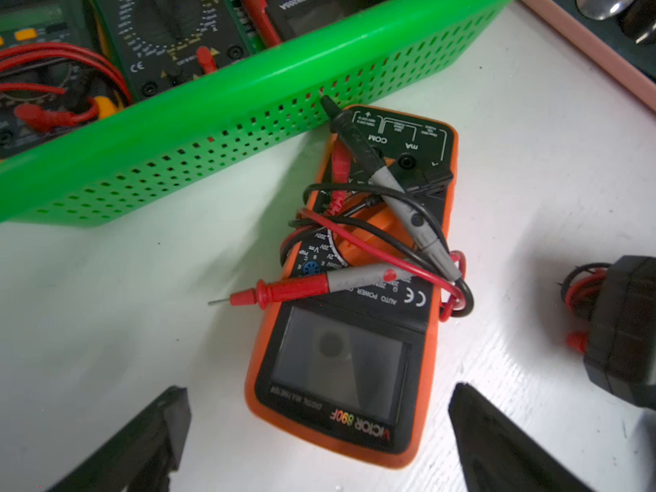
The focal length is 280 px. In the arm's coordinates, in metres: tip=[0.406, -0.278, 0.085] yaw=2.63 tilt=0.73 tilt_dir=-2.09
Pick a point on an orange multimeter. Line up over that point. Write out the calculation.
Orange multimeter: pixel (350, 323)
Spot straight below the gripper: (320, 379)
Offset right in the image ≈ 0.014 m
Offset up in the image ≈ 0.023 m
Image right, in the arm's axes = (cos(yaw), sin(yaw)) = (cos(2.63), sin(2.63)) = (-0.872, 0.490)
Image up, in the arm's axes = (-sin(yaw), cos(yaw)) = (-0.490, -0.872)
Move = offset right * image right + offset up * image up = 0.014 * (-0.872, 0.490) + 0.023 * (-0.490, -0.872) = (-0.023, -0.013) m
New position = tip + move = (0.406, -0.278) + (-0.023, -0.013) = (0.383, -0.291) m
Length of the move = sqrt((-0.023)^2 + (-0.013)^2) = 0.026 m
Lined up before moving (within 0.02 m)? 0.026 >= 0.02, so no
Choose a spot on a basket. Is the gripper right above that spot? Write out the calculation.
Basket: pixel (196, 107)
Spot straight below the gripper: (320, 379)
Offset right in the image ≈ -0.043 m
Offset up in the image ≈ 0.088 m
Image right, in the arm's axes = (cos(yaw), sin(yaw)) = (cos(2.63), sin(2.63)) = (-0.872, 0.490)
Image up, in the arm's axes = (-sin(yaw), cos(yaw)) = (-0.490, -0.872)
Move = offset right * image right + offset up * image up = -0.043 * (-0.872, 0.490) + 0.088 * (-0.490, -0.872) = (-0.006, -0.098) m
New position = tip + move = (0.406, -0.278) + (-0.006, -0.098) = (0.400, -0.376) m
Length of the move = sqrt((-0.006)^2 + (-0.098)^2) = 0.098 m
Lined up (within 0.02 m)? 0.098 >= 0.02, so no
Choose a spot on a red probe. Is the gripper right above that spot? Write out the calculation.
Red probe: pixel (289, 291)
Spot straight below the gripper: (320, 379)
Offset right in the image ≈ -0.014 m
Offset up in the image ≈ 0.036 m
Image right, in the arm's axes = (cos(yaw), sin(yaw)) = (cos(2.63), sin(2.63)) = (-0.872, 0.490)
Image up, in the arm's axes = (-sin(yaw), cos(yaw)) = (-0.490, -0.872)
Move = offset right * image right + offset up * image up = -0.014 * (-0.872, 0.490) + 0.036 * (-0.490, -0.872) = (-0.005, -0.038) m
New position = tip + move = (0.406, -0.278) + (-0.005, -0.038) = (0.401, -0.316) m
Length of the move = sqrt((-0.005)^2 + (-0.038)^2) = 0.038 m
Lined up (within 0.02 m)? 0.038 >= 0.02, so no
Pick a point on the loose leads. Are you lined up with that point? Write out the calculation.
Loose leads: pixel (392, 242)
Spot straight below the gripper: (320, 379)
Offset right in the image ≈ 0.031 m
Offset up in the image ≈ 0.054 m
Image right, in the arm's axes = (cos(yaw), sin(yaw)) = (cos(2.63), sin(2.63)) = (-0.872, 0.490)
Image up, in the arm's axes = (-sin(yaw), cos(yaw)) = (-0.490, -0.872)
Move = offset right * image right + offset up * image up = 0.031 * (-0.872, 0.490) + 0.054 * (-0.490, -0.872) = (-0.053, -0.032) m
New position = tip + move = (0.406, -0.278) + (-0.053, -0.032) = (0.353, -0.310) m
Length of the move = sqrt((-0.053)^2 + (-0.032)^2) = 0.062 m
Lined up (within 0.02 m)? 0.062 >= 0.02, so no
